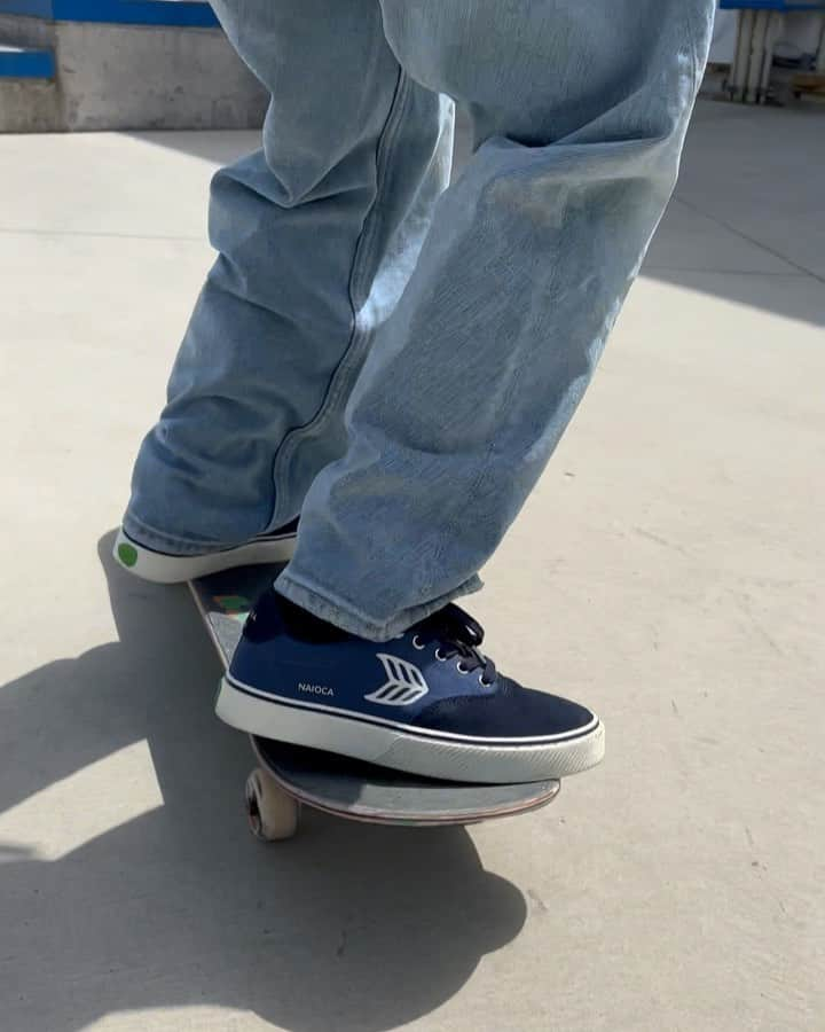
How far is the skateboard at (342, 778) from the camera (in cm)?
96.2
